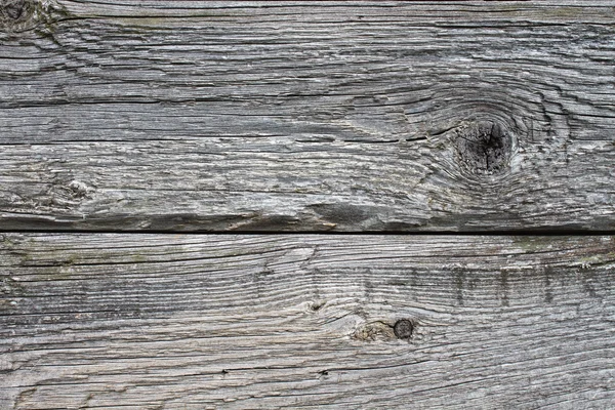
- Is the dark knot in wood at (484,147) more than 84 centimetres from where the picture was taken?
A. Yes
B. No
- B
- If I drew a straight line from point (452,334) to the dark knot in wood at (484,147), how long would it be?
A. 34 centimetres
B. 20 centimetres
C. 12 centimetres
D. 7 centimetres
- C
- What's the distance from my viewpoint to point (452,334)?
A. 59 centimetres
B. 31 centimetres
- A
- Tell me the distance from the viewpoint to point (298,60).
A. 30 centimetres
B. 58 centimetres
- B
- Depth estimate for point (56,18), please.
A. 19 centimetres
B. 58 centimetres
C. 28 centimetres
D. 40 centimetres
- B
- depth from camera for point (338,28)
A. 58 centimetres
B. 30 centimetres
- A
- distance from point (298,60) to point (338,28)?
A. 3 centimetres
B. 2 centimetres
C. 16 centimetres
D. 7 centimetres
- A
